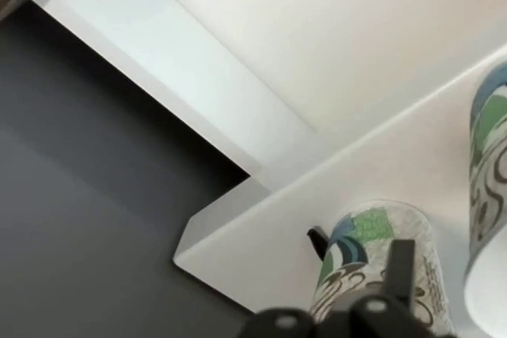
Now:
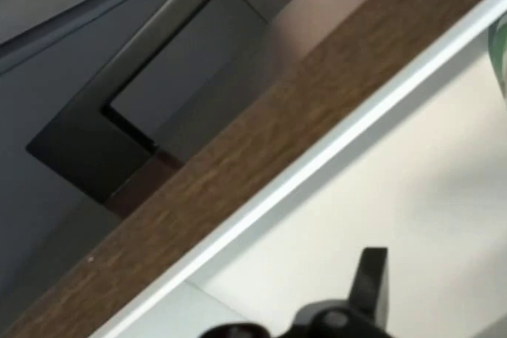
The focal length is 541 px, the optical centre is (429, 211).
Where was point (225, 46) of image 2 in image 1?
out of view
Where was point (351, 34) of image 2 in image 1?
out of view
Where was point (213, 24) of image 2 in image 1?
out of view
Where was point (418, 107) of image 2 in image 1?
out of view
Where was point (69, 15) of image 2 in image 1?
out of view
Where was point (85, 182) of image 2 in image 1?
out of view
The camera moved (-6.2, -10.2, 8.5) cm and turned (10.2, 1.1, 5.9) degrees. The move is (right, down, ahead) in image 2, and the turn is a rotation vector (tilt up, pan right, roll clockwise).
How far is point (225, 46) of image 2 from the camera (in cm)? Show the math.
Same point in image 1: out of view, so can't triangulate
Estimated depth ≈ 69.4 cm
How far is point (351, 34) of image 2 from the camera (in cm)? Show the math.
Same point in image 1: out of view, so can't triangulate
Estimated depth ≈ 13.5 cm
